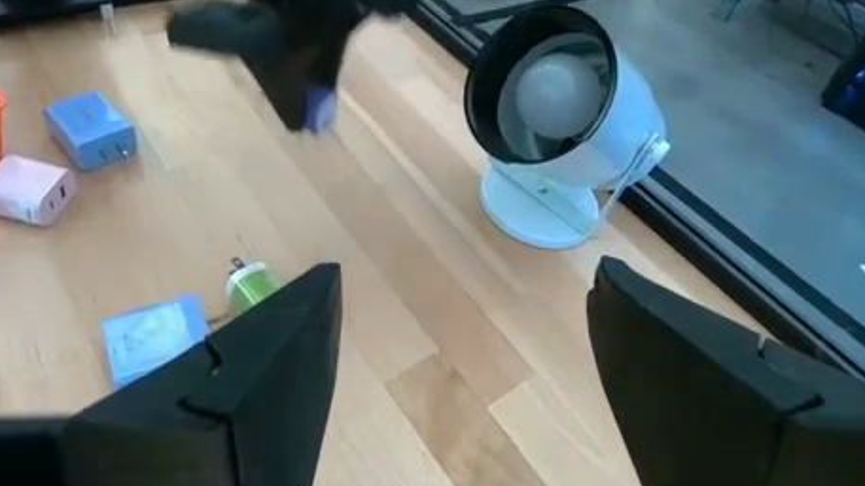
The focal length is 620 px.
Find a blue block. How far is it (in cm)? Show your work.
Location: (89, 125)
Endpoints: (58, 142), (125, 117)
Apparent size = sqrt((125 - 58)**2 + (142 - 117)**2) = 72 px
Actual size ~ 5.1 cm
Distance from the camera = focal length * actual size / apparent size = 620 * 5.1 / 72 = 43.9 cm
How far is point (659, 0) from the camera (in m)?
3.073
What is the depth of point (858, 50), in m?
2.484
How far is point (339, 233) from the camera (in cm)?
47.1
